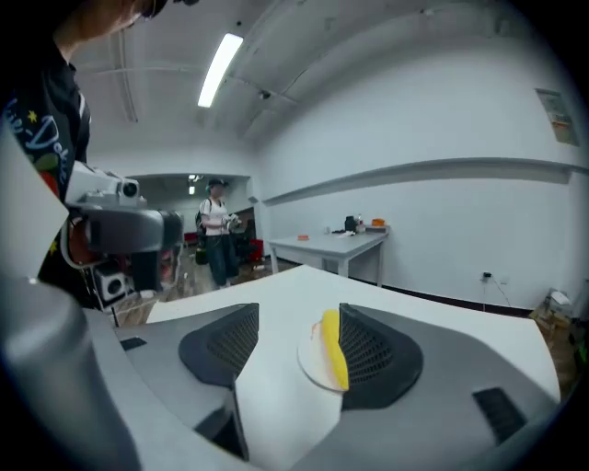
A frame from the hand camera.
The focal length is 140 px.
Who's farther from the camera here, the spot at (421, 193) or the person seen at (217, 230)? Answer in a sentence. -> The person seen at (217, 230) lies farther out.
Depth reading at the spot at (377, 234)? Answer in a sentence. -> Its depth is about 1.43 m.
Who is nearer to the camera, the spot at (193, 122) or the spot at (345, 169)? Answer in a sentence. -> I'd say the spot at (345, 169).
how far away is the spot at (285, 223) from the camera in this shot
Tell me briefly. -> Roughly 2.91 m from the viewpoint.
Give the depth of the spot at (249, 107) relative to the camera. Answer in a sentence. -> It's about 2.12 m away.
How far away does the spot at (249, 252) sit from the point where this was shot? Answer in a sentence. -> I'd estimate 2.79 m.
What distance separates the spot at (377, 234) from the person seen at (217, 230)? Answer in a sentence. -> It's about 1.86 m.
